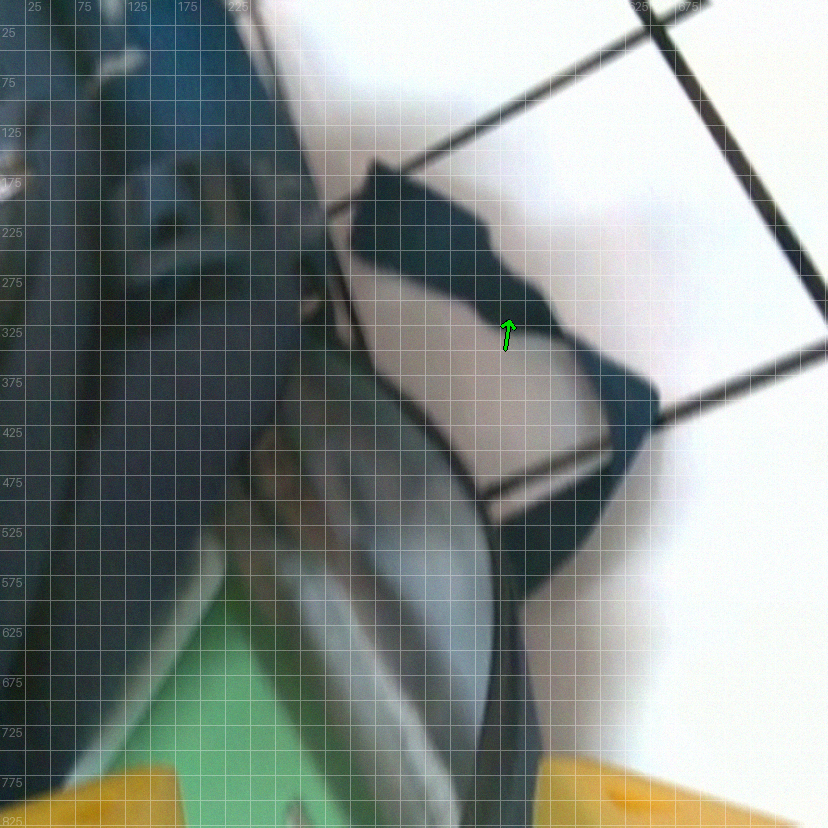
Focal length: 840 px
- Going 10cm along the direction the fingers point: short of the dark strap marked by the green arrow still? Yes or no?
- yes
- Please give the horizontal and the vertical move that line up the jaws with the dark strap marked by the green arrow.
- right by 4.0cm, up by 1.9cm
